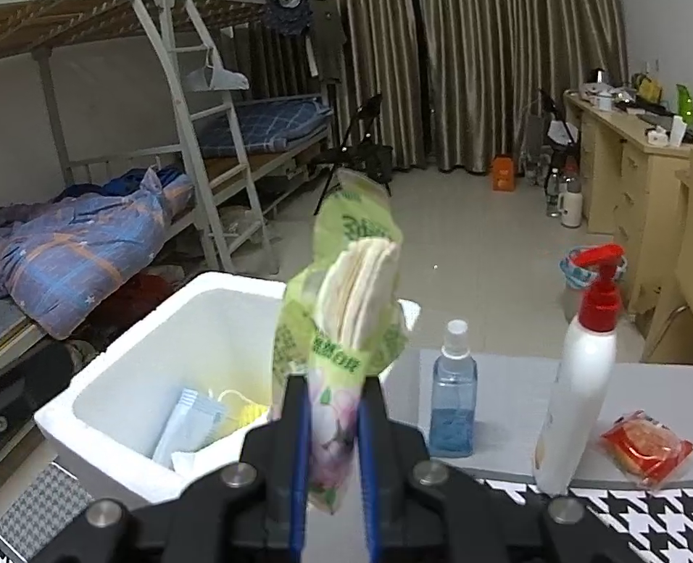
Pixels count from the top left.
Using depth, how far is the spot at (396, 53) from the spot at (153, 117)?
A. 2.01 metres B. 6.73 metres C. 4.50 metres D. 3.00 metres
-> A
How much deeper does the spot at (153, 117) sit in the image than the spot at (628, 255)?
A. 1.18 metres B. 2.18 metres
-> A
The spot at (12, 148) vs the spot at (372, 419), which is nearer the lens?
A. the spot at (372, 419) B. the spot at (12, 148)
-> A
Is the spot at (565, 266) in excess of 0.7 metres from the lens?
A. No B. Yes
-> B
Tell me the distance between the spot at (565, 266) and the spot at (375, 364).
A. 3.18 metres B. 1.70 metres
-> B
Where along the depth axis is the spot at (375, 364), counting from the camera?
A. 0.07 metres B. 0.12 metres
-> B
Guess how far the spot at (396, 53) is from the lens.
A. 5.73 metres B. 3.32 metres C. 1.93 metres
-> B
